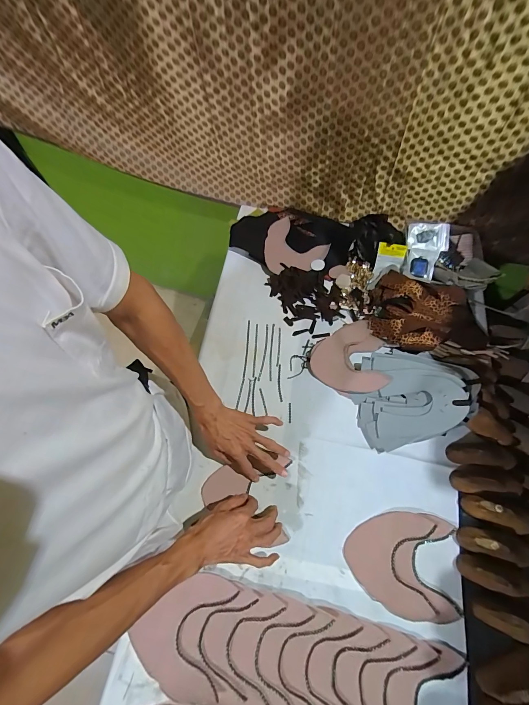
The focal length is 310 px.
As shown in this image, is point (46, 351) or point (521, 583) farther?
point (521, 583)

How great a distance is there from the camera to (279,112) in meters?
0.754

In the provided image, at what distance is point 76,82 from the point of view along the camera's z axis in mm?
822

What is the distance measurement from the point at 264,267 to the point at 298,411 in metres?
0.385

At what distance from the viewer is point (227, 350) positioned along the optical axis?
70.5 centimetres

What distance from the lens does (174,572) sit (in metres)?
0.428

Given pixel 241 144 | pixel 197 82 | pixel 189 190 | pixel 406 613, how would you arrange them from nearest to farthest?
pixel 406 613, pixel 197 82, pixel 241 144, pixel 189 190

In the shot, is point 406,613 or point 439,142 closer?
point 406,613

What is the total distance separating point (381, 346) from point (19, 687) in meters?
0.753

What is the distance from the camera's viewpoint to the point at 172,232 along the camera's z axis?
1323 mm

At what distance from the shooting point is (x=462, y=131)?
0.691 meters

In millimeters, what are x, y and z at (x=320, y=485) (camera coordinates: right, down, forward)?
(112, 266, 615)

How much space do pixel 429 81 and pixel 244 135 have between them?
442 mm

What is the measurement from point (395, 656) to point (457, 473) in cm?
33.3

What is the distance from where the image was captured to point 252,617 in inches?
20.53

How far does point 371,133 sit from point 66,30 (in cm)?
76.0

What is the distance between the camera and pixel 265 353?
0.721 m

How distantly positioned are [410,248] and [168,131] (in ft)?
2.448

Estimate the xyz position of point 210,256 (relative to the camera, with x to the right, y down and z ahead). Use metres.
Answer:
(-0.237, -0.426, 1.356)

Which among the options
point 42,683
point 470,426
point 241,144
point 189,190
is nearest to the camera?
point 42,683

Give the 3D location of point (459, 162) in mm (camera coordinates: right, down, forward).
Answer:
(474, -461, 745)

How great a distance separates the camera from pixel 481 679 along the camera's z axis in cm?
50.2

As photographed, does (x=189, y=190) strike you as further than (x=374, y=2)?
Yes
